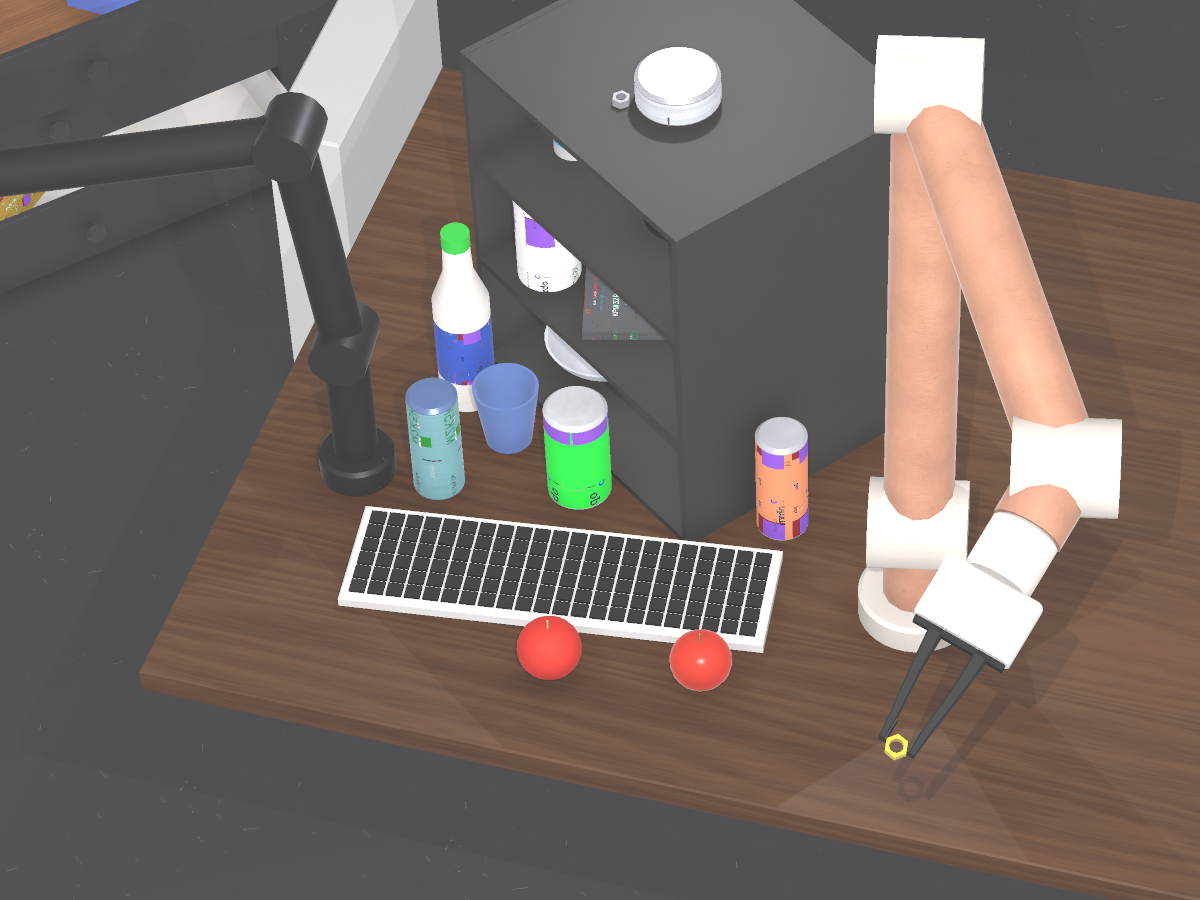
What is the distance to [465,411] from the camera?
475.0 centimetres

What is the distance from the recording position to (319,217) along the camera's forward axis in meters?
4.415

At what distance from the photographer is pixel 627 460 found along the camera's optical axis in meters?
4.681

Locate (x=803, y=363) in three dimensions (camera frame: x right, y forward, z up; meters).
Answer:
(0.205, 4.542, 0.087)

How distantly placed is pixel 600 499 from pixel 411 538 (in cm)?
20.0

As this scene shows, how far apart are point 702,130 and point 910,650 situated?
558 mm

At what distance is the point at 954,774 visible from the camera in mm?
4383

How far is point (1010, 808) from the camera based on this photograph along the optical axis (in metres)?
4.350

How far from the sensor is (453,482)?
15.245 feet

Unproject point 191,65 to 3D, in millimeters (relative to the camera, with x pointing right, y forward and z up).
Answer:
(-569, 6295, 536)

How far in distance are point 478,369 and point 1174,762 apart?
0.851 metres

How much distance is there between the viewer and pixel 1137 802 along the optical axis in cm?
435.0

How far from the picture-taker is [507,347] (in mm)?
4804

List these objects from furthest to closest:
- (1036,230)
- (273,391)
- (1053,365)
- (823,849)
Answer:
(273,391) → (823,849) → (1036,230) → (1053,365)

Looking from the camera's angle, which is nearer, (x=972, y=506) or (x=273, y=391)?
(x=972, y=506)

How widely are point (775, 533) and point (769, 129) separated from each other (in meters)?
0.441

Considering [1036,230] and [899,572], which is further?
[1036,230]

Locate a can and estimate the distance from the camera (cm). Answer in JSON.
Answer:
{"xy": [435, 438], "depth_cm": 459.2}
